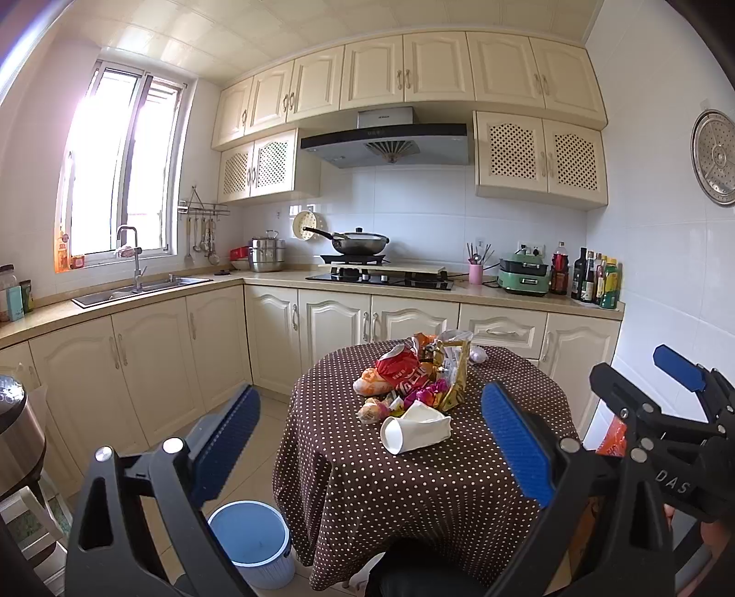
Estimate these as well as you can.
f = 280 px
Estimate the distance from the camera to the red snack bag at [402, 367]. That's 0.516 m.
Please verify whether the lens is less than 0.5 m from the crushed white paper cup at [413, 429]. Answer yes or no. yes
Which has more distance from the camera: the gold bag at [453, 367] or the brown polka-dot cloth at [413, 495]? The gold bag is farther.
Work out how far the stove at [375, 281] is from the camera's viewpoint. 1.379 m or so.
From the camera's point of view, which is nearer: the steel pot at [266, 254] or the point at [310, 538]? The point at [310, 538] is the nearer one.
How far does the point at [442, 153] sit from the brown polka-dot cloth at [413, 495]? 1.562 m or so.
